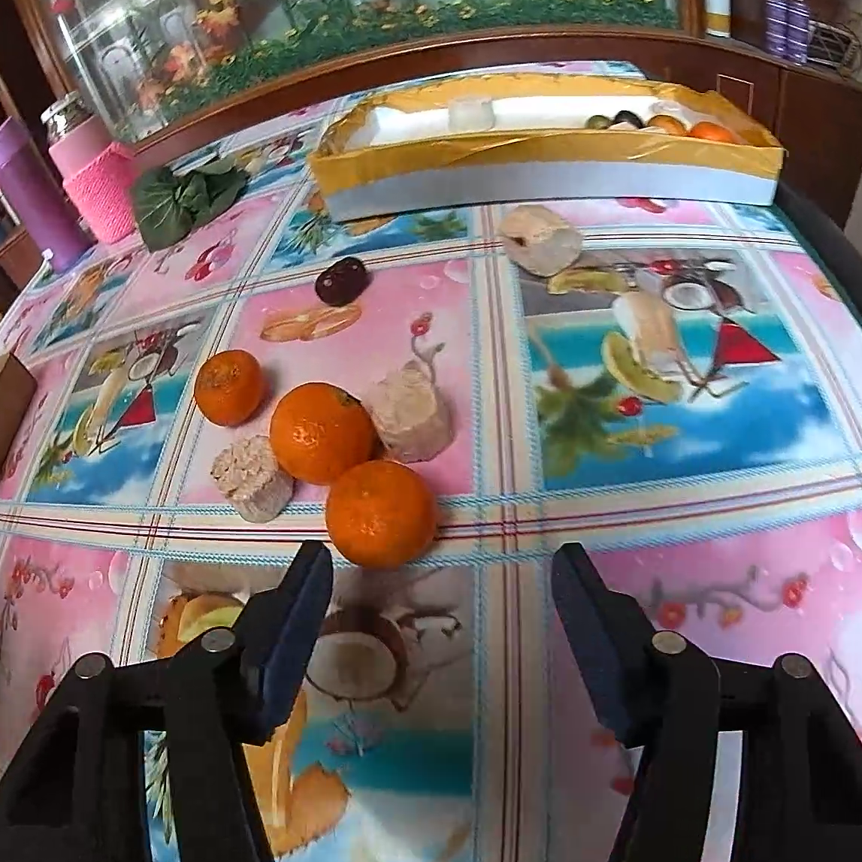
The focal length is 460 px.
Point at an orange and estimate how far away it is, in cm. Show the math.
Location: (381, 512)
Endpoints: (356, 466), (404, 562)
Apparent span = sqrt((404 - 356)**2 + (562 - 466)**2) = 107 px
Real span ~ 3.1 cm
Distance from the camera = focal length * real span / apparent span = 460 * 3.1 / 107 = 13.3 cm
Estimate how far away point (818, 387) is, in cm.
14.3
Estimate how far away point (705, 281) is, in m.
0.186
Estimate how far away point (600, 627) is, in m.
0.078
